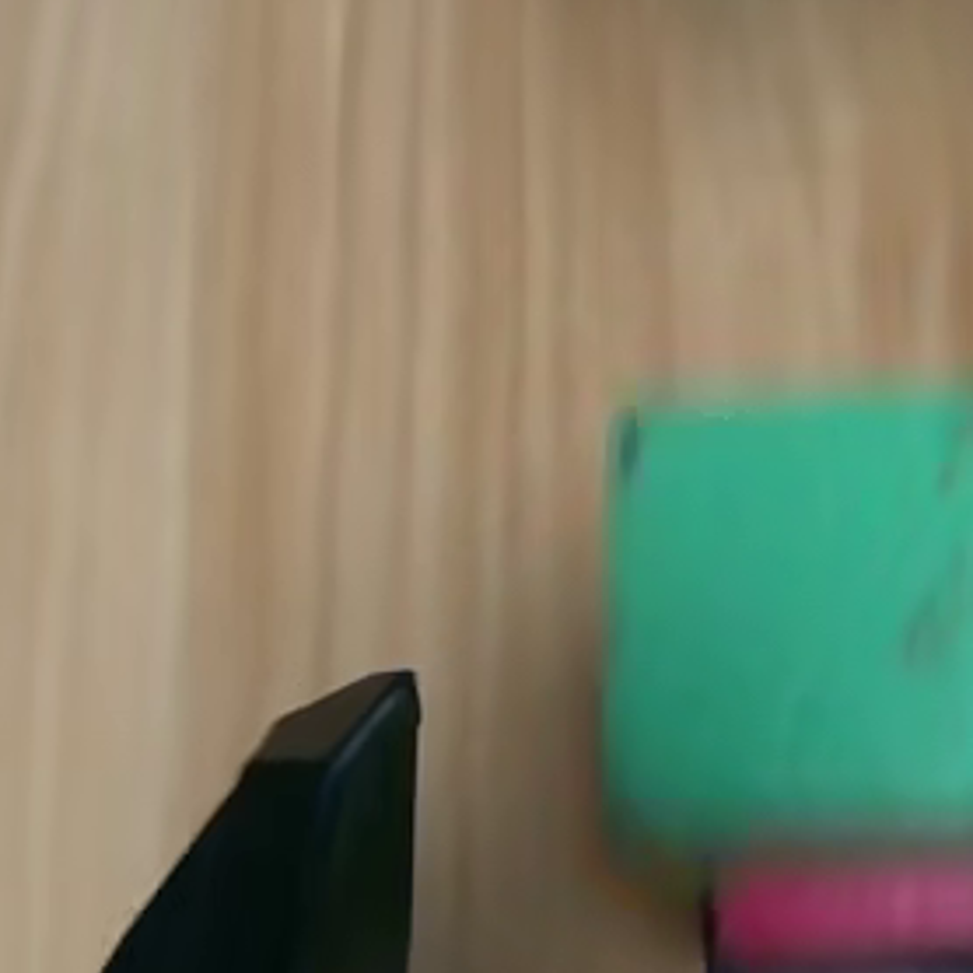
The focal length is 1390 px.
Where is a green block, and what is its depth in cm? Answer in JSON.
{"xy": [834, 579], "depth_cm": 12.7}
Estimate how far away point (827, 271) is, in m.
0.22
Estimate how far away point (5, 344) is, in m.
0.24
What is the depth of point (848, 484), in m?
0.13
